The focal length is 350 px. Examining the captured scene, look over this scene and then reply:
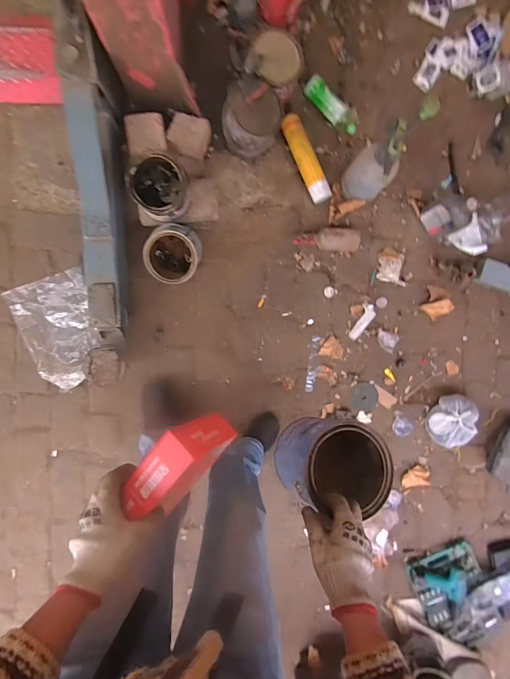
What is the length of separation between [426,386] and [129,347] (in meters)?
1.046

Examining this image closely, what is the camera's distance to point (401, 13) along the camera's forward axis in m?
1.105

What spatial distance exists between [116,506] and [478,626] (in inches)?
62.87

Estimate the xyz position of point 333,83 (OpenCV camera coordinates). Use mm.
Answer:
(252, -821, 1131)

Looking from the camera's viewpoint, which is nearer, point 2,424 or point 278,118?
point 278,118

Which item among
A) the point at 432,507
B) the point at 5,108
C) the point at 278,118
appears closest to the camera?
the point at 278,118

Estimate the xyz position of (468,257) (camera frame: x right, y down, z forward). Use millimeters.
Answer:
(704, -271, 1169)

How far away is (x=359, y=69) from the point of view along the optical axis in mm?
1132

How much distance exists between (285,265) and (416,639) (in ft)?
4.720

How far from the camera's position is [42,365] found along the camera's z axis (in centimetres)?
116.2

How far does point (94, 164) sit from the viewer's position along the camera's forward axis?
38.54 inches

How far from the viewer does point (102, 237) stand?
1026 mm

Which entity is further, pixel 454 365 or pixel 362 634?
pixel 454 365

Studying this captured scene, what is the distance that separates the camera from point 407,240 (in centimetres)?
118.9

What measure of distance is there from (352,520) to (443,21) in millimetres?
1440

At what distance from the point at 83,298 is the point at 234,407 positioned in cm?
63.2

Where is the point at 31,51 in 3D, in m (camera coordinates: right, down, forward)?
(-0.670, -0.867, 1.062)

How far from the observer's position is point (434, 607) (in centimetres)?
130.9

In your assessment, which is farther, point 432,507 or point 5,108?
point 432,507

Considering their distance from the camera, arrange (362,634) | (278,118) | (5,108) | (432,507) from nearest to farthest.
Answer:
(362,634) → (278,118) → (5,108) → (432,507)

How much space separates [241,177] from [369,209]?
0.433 m

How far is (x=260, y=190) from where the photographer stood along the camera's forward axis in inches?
45.64

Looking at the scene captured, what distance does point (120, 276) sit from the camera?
1.092 meters
